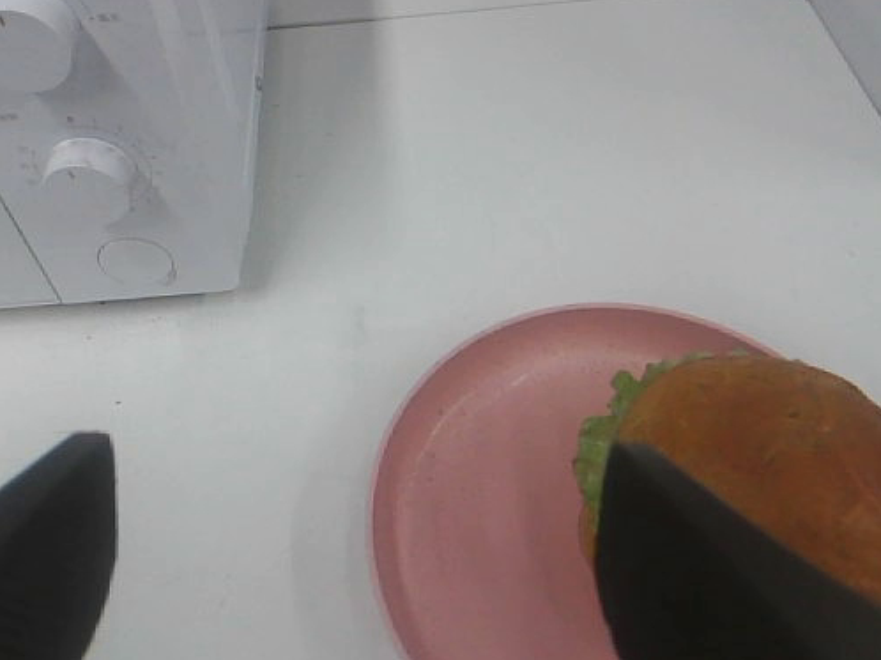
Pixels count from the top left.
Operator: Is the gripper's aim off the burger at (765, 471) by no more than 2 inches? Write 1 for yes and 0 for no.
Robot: 0
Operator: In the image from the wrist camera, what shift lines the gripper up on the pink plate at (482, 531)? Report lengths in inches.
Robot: The gripper is lined up with the pink plate at (482, 531) once it moves 2.0 inches right and 6.2 inches down.
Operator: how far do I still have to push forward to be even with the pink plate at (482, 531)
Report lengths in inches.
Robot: The forward distance from the fingertips along the approach axis to the pink plate at (482, 531) is 7.8 inches.
